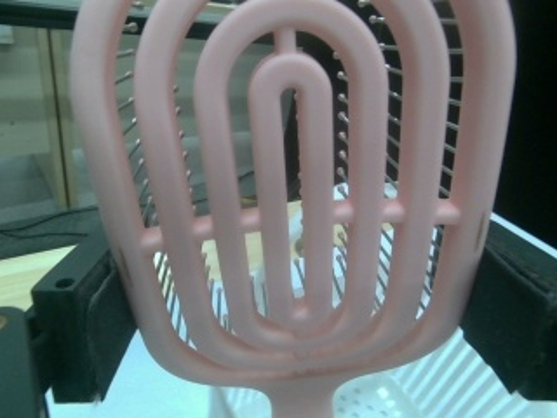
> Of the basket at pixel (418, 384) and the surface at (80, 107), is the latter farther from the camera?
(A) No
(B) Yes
A
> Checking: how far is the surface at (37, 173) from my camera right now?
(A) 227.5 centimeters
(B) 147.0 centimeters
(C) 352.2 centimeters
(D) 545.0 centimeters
B
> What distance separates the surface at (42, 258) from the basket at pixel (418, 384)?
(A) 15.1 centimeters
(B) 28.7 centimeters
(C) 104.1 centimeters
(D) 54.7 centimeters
B
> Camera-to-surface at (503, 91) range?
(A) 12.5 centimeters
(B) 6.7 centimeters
B
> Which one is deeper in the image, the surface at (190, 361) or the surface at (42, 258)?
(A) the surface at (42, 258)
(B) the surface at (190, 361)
A
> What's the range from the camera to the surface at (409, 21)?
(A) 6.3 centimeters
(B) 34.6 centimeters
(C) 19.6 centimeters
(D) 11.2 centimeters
A
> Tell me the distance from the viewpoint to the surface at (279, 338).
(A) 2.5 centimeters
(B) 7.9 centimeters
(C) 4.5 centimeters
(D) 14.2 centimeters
B
